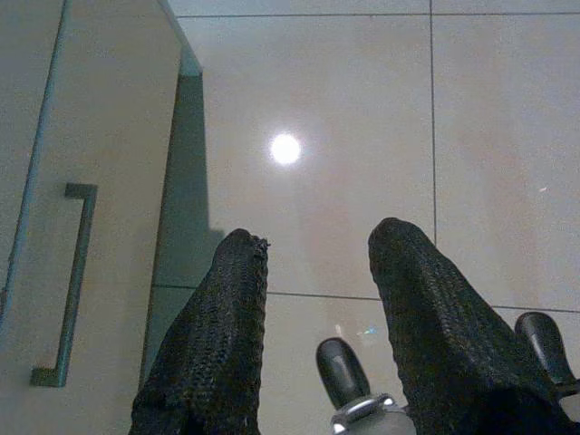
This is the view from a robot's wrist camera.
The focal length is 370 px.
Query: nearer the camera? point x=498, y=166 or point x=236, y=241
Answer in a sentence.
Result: Point x=236, y=241 is the nearer one.
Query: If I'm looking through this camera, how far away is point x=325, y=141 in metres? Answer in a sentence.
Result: The camera is 0.722 m from point x=325, y=141.
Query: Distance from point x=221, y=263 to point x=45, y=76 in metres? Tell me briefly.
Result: Straight line: 0.353 m.
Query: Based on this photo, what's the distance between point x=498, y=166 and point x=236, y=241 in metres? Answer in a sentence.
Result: They're about 0.726 m apart.
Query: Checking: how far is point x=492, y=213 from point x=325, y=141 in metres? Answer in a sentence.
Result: They're about 0.333 m apart.
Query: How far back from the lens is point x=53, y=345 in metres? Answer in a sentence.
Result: It's about 0.337 m away.
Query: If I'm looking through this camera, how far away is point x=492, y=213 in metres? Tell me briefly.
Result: 0.667 m or so.
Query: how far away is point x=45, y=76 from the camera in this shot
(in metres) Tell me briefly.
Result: Roughly 0.330 m.
